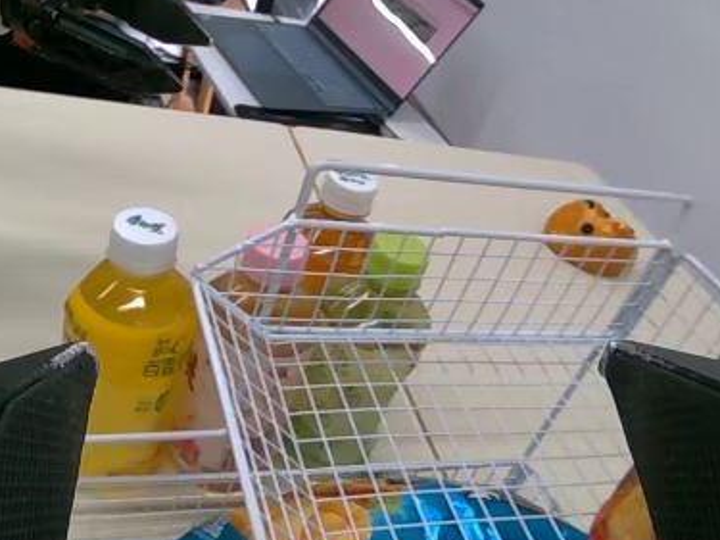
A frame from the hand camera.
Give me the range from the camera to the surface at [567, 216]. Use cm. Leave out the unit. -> 66.2
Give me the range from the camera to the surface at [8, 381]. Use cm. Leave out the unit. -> 7.3
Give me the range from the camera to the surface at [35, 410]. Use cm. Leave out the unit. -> 7.5
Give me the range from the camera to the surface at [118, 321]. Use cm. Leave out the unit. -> 30.8
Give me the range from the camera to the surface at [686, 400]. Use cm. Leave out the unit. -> 8.6
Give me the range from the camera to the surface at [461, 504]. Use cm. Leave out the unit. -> 30.1
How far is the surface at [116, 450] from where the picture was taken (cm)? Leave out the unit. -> 33.8
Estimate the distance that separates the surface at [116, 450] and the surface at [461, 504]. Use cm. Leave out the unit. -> 15.8
